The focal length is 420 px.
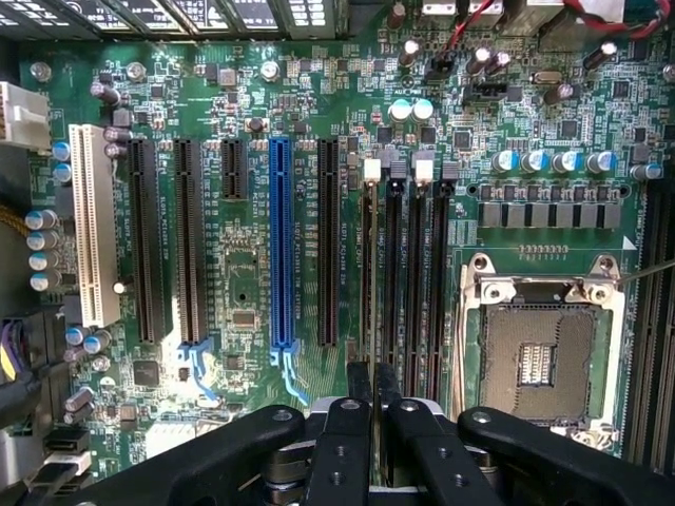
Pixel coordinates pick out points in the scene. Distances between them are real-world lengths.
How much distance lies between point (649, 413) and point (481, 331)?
9.0 cm

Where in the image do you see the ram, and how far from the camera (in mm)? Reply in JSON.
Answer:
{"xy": [370, 273], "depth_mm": 183}

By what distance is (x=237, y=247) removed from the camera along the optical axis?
0.609 feet

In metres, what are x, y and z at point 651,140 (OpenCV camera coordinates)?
(0.134, -0.050, 0.175)

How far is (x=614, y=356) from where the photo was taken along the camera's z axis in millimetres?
188

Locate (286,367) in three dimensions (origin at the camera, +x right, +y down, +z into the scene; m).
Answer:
(-0.021, 0.047, 0.177)

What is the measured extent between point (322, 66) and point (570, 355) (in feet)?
0.554

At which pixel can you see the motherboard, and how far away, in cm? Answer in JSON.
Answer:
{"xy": [348, 105], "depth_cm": 17.6}

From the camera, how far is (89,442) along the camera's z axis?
19.9 cm

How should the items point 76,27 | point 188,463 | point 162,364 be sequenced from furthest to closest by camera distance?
point 162,364, point 76,27, point 188,463

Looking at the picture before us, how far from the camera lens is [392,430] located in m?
0.106

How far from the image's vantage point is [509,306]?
184 mm

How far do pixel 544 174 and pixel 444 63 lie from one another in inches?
2.56

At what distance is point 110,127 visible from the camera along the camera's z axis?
178mm

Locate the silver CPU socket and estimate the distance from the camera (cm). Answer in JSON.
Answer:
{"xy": [538, 358], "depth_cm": 18.8}

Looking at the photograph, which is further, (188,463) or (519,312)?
(519,312)

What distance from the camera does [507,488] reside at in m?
0.096

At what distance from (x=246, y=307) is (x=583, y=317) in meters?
0.152

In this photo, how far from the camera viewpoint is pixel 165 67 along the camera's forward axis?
176 mm

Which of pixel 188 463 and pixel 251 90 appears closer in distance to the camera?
pixel 188 463
